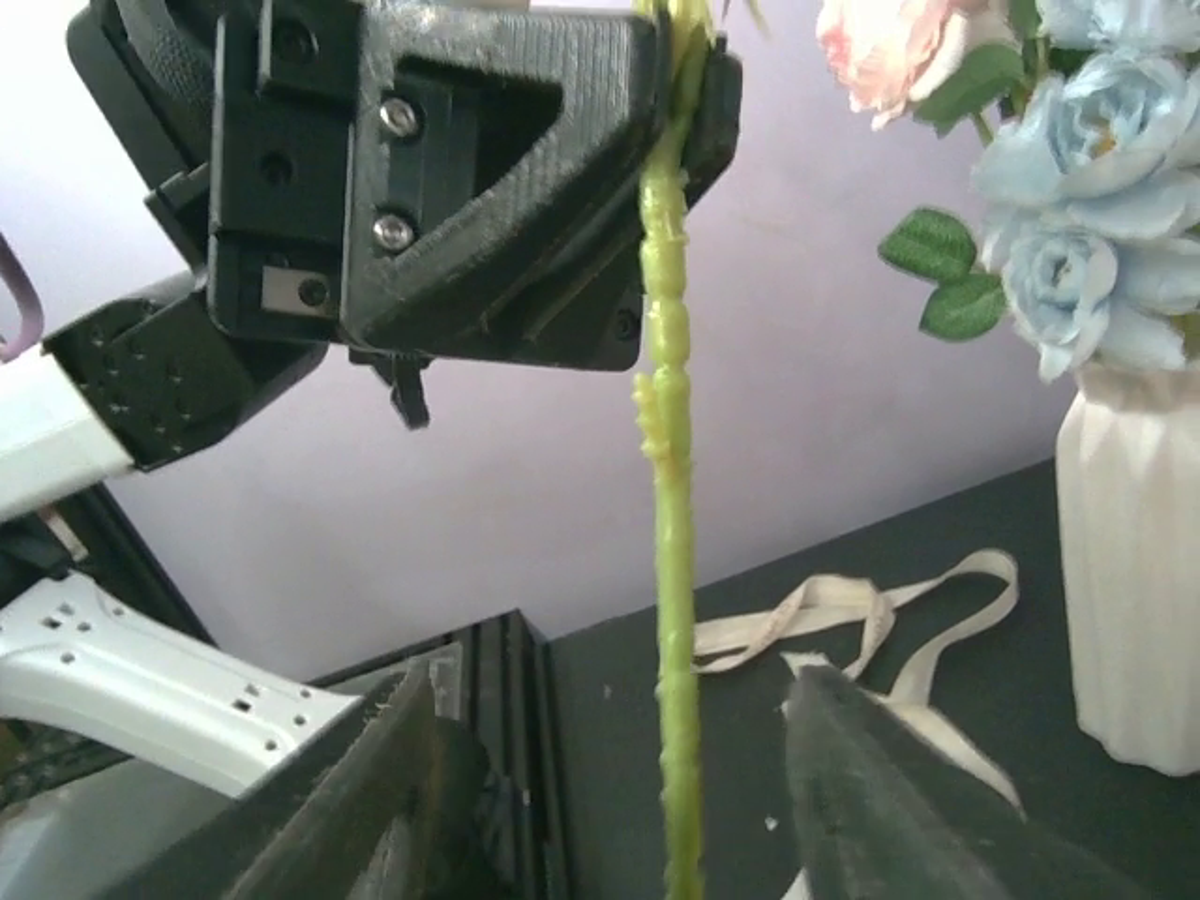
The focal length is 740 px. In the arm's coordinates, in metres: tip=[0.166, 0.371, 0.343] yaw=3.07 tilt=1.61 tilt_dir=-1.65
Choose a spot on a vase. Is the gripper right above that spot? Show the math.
Vase: pixel (1127, 460)
Going straight down, the gripper lands: below the picture
Error right in the picture ~ 0.198 m
Error up in the picture ~ 0.224 m
Picture right, in the arm's axes = (cos(yaw), sin(yaw)) = (cos(3.07), sin(3.07)) = (-0.997, 0.072)
Picture up, in the arm's axes = (-sin(yaw), cos(yaw)) = (-0.072, -0.997)
Move = error right * picture right + error up * picture up = 0.198 * (-0.997, 0.072) + 0.224 * (-0.072, -0.997) = (-0.214, -0.209) m
New position = tip + move = (0.166, 0.371) + (-0.214, -0.209) = (-0.048, 0.162) m
Length of the move = sqrt((-0.214)**2 + (-0.209)**2) = 0.299 m
Lined up (within 0.02 m)? 0.299 >= 0.02, so no
